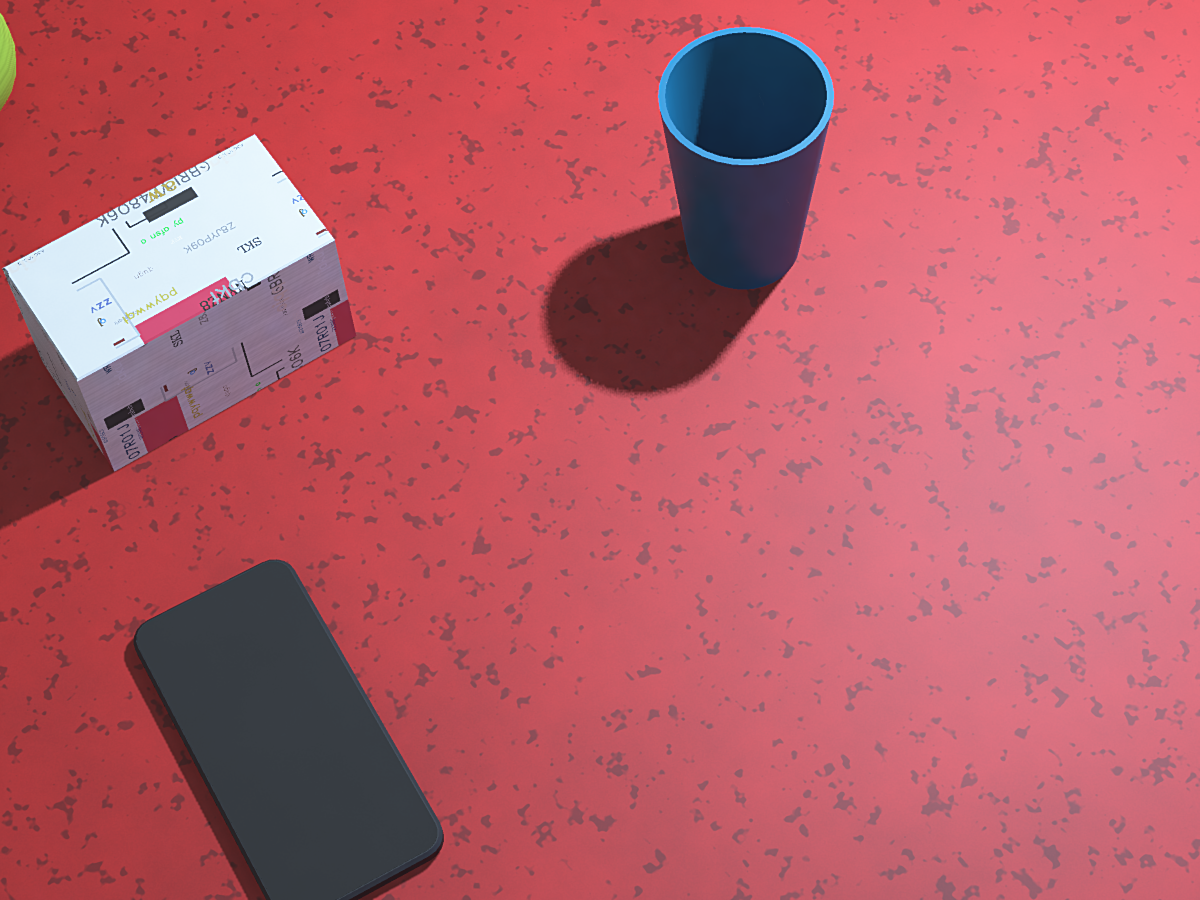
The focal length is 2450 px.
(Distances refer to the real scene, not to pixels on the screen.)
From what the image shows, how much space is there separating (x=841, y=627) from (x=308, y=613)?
0.752 ft

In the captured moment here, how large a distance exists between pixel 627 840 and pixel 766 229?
281mm

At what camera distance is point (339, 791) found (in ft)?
3.330

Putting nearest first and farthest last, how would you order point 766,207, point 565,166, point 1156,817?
point 1156,817 → point 766,207 → point 565,166

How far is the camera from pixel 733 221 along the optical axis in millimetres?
1088

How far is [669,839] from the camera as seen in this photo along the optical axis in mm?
1007

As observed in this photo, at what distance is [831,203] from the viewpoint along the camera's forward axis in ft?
3.832

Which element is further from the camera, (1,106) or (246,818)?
(1,106)

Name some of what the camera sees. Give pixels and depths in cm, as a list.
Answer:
- box (184, 300): 105.9 cm
- phone (287, 739): 102.8 cm

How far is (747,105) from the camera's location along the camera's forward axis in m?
1.117

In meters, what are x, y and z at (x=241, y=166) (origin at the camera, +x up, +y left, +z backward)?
(0.126, 0.160, -1.095)

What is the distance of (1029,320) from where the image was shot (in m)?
1.130

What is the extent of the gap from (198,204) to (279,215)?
0.037 meters

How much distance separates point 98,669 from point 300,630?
89mm

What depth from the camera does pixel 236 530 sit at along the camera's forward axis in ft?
3.575

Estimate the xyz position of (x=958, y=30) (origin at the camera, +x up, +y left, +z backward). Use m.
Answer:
(0.208, -0.178, -1.219)

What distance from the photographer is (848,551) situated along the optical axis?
107.2cm

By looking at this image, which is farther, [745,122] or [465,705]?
[745,122]
